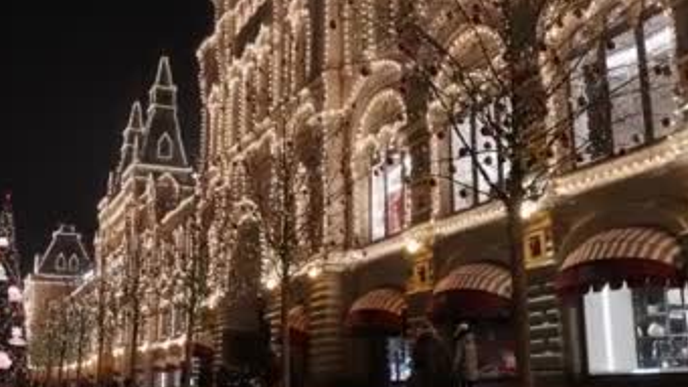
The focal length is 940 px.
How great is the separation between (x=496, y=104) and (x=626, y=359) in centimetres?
965

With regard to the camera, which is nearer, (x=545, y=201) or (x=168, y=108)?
(x=545, y=201)

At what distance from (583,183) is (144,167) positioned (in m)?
52.7

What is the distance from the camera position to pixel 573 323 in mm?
20438

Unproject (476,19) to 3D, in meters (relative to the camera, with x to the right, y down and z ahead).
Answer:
(1.62, -2.13, 11.52)

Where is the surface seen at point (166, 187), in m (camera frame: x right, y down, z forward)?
(-11.44, -0.40, 60.88)

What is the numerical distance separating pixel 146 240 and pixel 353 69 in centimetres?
3343

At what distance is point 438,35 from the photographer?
26.3 metres

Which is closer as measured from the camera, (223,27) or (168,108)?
(223,27)

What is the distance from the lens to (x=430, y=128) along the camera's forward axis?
1025 inches

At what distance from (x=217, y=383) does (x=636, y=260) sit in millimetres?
19720

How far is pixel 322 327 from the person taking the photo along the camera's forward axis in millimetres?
31046

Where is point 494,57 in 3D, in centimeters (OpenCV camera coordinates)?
(381, -343, 2381)

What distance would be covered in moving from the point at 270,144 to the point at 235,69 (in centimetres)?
796

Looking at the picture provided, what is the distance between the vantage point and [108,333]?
6392 cm

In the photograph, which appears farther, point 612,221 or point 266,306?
point 266,306

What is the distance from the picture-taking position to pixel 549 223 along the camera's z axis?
21051mm

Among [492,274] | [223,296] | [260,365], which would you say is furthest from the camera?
[223,296]

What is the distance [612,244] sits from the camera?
59.6 ft

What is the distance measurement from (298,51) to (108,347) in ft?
127

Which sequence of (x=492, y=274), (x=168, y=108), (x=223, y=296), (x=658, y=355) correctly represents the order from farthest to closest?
(x=168, y=108)
(x=223, y=296)
(x=492, y=274)
(x=658, y=355)

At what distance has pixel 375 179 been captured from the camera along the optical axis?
30.5m

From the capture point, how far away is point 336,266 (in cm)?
3089
